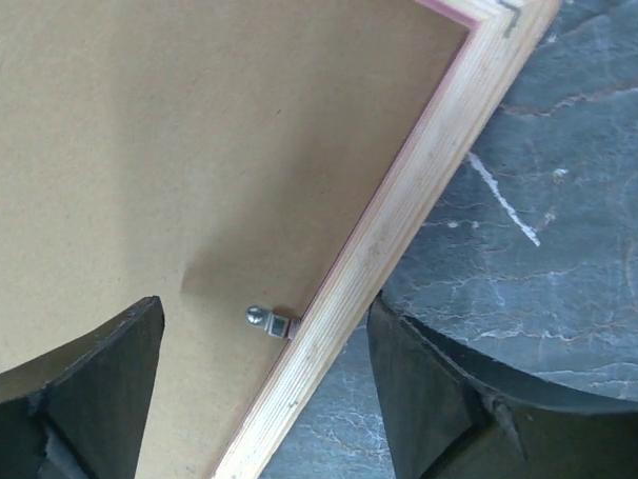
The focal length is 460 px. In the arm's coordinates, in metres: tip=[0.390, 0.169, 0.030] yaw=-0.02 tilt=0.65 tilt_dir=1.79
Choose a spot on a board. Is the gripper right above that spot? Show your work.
Board: at (98, 153)
Going straight down, the gripper lands at: (273, 286)
Error right in the picture ≈ -0.064 m
Error up in the picture ≈ 0.048 m
Picture right, in the arm's axes = (cos(yaw), sin(yaw)) = (cos(-0.02), sin(-0.02)) = (1.000, -0.020)
Picture up, in the arm's axes = (-sin(yaw), cos(yaw)) = (0.020, 1.000)
Move = error right × picture right + error up × picture up = -0.064 × (1.000, -0.020) + 0.048 × (0.020, 1.000) = (-0.063, 0.049) m
New position = tip + move = (0.390, 0.169) + (-0.063, 0.049) = (0.327, 0.218) m
Distance to move = √((-0.063)² + 0.049²) = 0.080 m
Lined up (within 0.02 m)? 0.080 ≥ 0.02, so no
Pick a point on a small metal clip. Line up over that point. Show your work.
Small metal clip: at (281, 326)
Going straight down, the gripper lands at: (273, 286)
Error right in the picture ≈ 0.003 m
Error up in the picture ≈ -0.016 m
Picture right, in the arm's axes = (cos(yaw), sin(yaw)) = (cos(-0.02), sin(-0.02)) = (1.000, -0.020)
Picture up, in the arm's axes = (-sin(yaw), cos(yaw)) = (0.020, 1.000)
Move = error right × picture right + error up × picture up = 0.003 × (1.000, -0.020) + (-0.016) × (0.020, 1.000) = (0.003, -0.016) m
New position = tip + move = (0.390, 0.169) + (0.003, -0.016) = (0.393, 0.153) m
Distance to move = √(0.003² + (-0.016)²) = 0.016 m
Lined up before the move (within 0.02 m)? 0.016 < 0.02, so yes
